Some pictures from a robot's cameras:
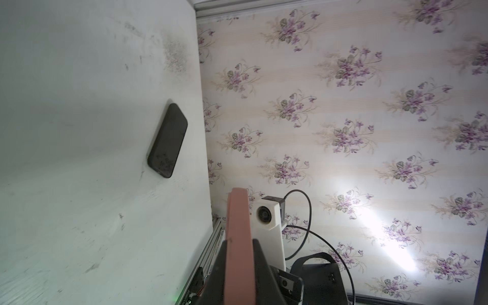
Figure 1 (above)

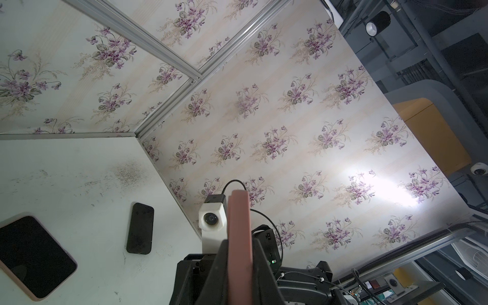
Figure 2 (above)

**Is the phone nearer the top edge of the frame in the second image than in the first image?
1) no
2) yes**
1

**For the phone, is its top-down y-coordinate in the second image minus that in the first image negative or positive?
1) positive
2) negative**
1

